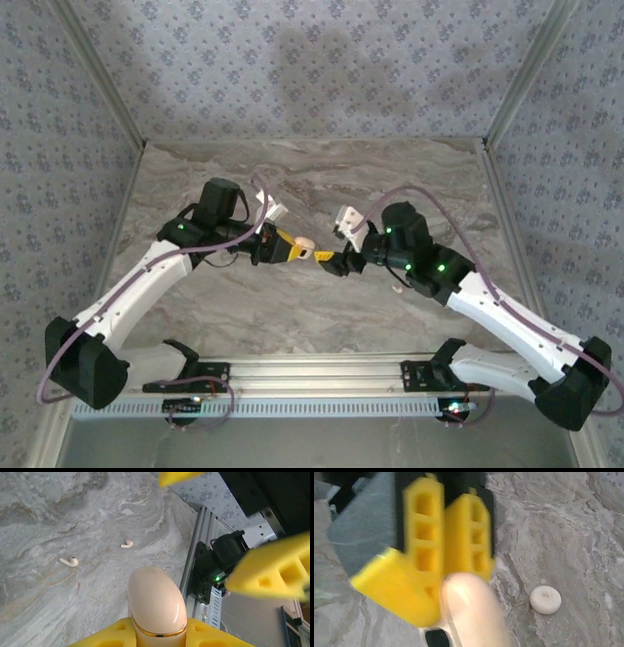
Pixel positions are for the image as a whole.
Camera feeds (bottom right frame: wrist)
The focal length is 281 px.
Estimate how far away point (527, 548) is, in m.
0.541
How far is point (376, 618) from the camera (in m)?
0.409
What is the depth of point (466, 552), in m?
0.140
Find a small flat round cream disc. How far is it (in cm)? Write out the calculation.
Location: (546, 599)
Edges: (530, 592), (559, 607)
Size in pixels = √((559 - 530)² + (607 - 592)²) = 33 px
True size ≈ 4.9 cm
Distance = focal length × true size / size in pixels = 281 × 4.9 / 33 = 41.7 cm
